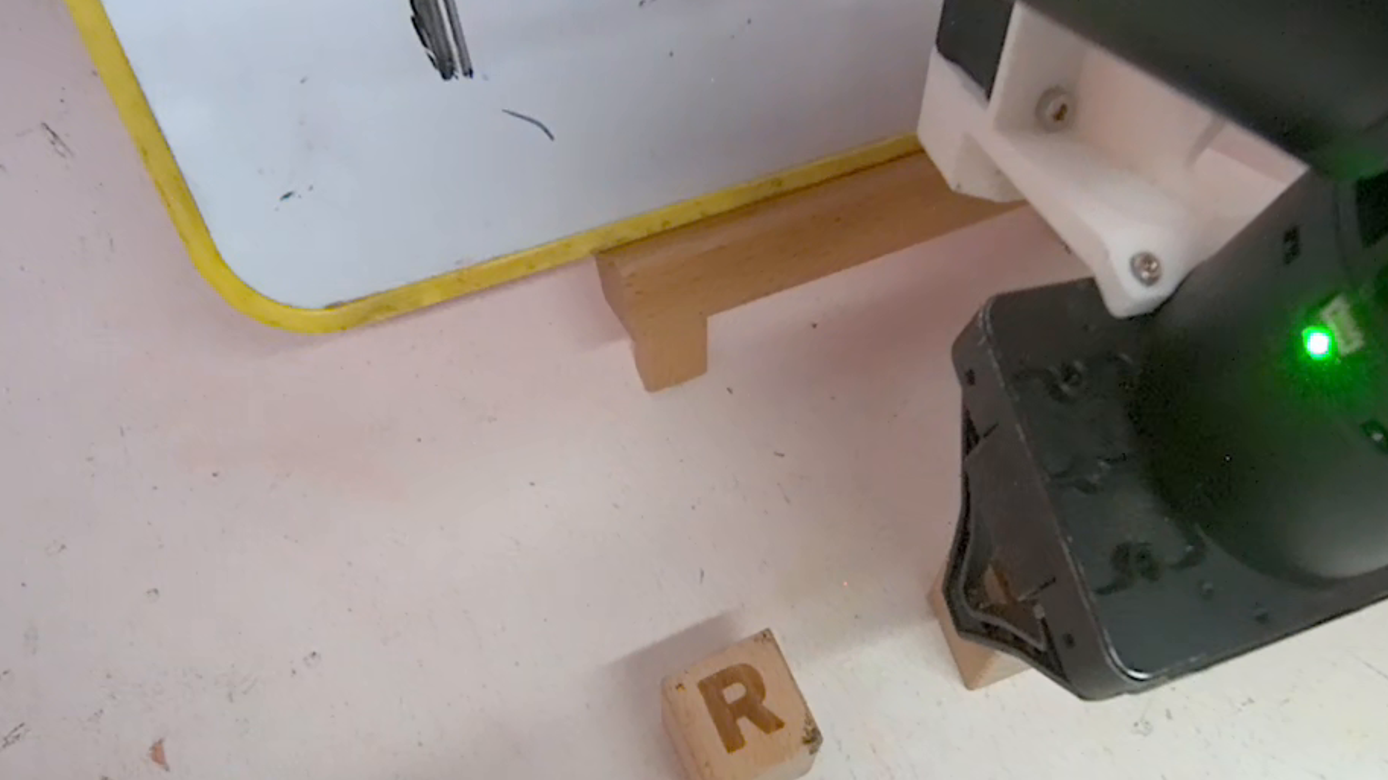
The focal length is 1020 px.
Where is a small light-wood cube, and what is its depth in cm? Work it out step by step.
Location: (733, 706)
Edge pixels: (678, 755), (800, 696)
Span in the image = √((800 − 678)² + (755 − 696)²) = 136 px
Real span ≈ 3.1 cm
Depth = focal length × real span ÷ span in the image = 1020 × 3.1 ÷ 136 = 23.2 cm
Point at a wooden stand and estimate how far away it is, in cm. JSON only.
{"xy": [874, 212], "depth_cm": 27.4}
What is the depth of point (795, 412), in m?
0.31
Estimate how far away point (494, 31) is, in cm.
22.7
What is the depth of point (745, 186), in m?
0.27
